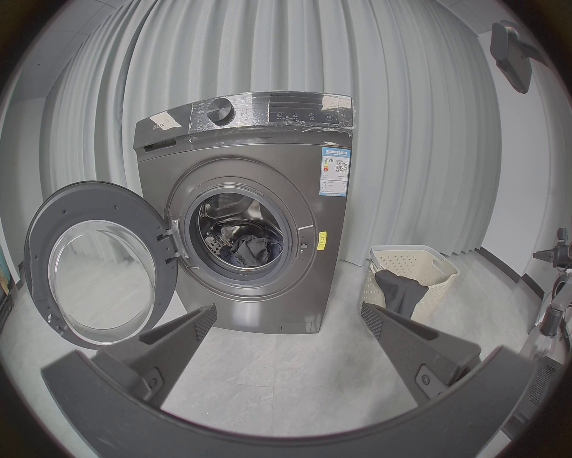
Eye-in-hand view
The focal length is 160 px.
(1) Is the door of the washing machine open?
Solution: Yes, it is open.
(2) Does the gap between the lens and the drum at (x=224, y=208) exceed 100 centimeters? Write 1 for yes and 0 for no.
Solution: 0
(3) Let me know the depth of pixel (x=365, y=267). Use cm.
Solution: Pixel (x=365, y=267) sits about 104.4 centimeters away.
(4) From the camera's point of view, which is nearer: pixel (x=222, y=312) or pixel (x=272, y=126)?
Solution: pixel (x=272, y=126)
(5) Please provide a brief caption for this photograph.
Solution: A gripper facing a front-loading washing machine
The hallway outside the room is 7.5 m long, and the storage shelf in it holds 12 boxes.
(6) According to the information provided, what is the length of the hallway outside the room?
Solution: The hallway outside the room is 7.5 m long.
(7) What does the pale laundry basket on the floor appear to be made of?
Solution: The basket appears to be made of plastic.
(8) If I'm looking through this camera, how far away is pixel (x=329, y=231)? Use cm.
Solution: I'd say 39.1 centimeters.
